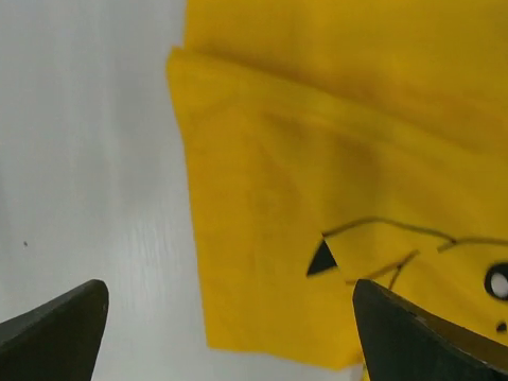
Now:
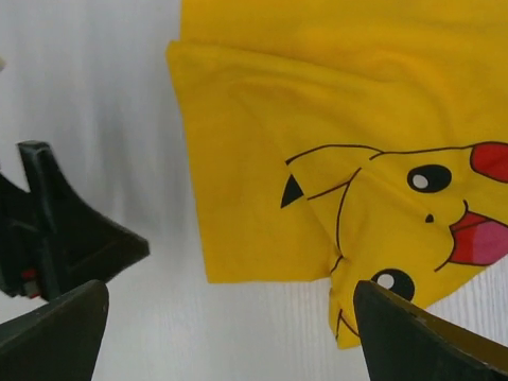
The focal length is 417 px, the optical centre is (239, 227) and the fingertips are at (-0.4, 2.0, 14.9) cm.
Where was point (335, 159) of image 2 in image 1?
[390, 240]
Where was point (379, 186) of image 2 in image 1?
[442, 280]
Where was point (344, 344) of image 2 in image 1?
out of view
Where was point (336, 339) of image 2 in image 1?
out of view
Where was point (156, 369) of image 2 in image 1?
out of view
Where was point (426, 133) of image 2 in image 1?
out of view
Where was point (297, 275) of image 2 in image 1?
[320, 358]
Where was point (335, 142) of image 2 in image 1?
[392, 217]
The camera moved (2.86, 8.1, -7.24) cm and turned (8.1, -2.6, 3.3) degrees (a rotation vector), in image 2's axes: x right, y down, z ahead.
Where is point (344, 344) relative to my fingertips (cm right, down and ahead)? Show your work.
Same point in image 1: out of view, so can't triangulate
Estimated depth ~ 30.6 cm
Right of the camera = (x - centre x) * depth / focal length = (344 - 239) * 30.6 / 417 = 7.7 cm
Down from the camera = (y - centre y) * depth / focal length = (344 - 227) * 30.6 / 417 = 8.6 cm
Offset = (right, down, depth) - fingertips = (7.7, 8.6, 30.6) - (-0.4, 2.0, 14.9) = (8.1, 6.6, 15.7) cm
Between the fingers? no
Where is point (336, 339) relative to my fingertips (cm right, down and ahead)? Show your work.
Same point in image 1: out of view, so can't triangulate
Estimated depth ~ 31.3 cm
Right of the camera = (x - centre x) * depth / focal length = (336 - 239) * 31.3 / 417 = 7.3 cm
Down from the camera = (y - centre y) * depth / focal length = (339 - 227) * 31.3 / 417 = 8.4 cm
Offset = (right, down, depth) - fingertips = (7.3, 8.4, 31.3) - (-0.4, 2.0, 14.9) = (7.7, 6.4, 16.4) cm
Between the fingers? no
